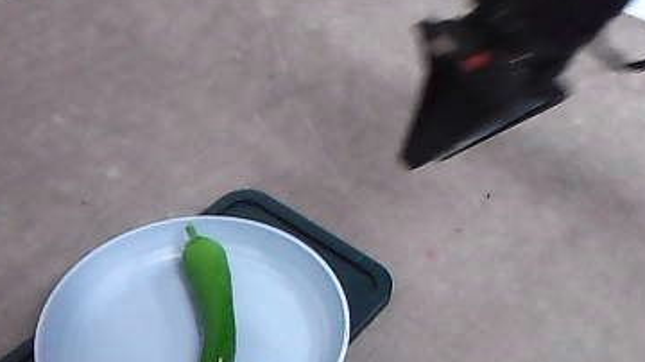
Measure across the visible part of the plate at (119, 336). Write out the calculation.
True size: about 20.4 cm
Edges: (35, 346), (347, 317)
Size in the image = sqrt((347 - 35)^2 + (346 - 317)^2) = 313 px
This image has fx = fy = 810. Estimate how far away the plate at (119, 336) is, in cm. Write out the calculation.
Depth = focal length * true size / size in the image = 810 * 20.4 / 313 = 52.8 cm
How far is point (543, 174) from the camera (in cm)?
72.8
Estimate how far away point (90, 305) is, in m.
0.570
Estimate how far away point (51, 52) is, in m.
0.768
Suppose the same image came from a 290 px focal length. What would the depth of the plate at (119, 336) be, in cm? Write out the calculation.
Depth = focal length * true size / size in the image = 290 * 20.4 / 313 = 18.9 cm
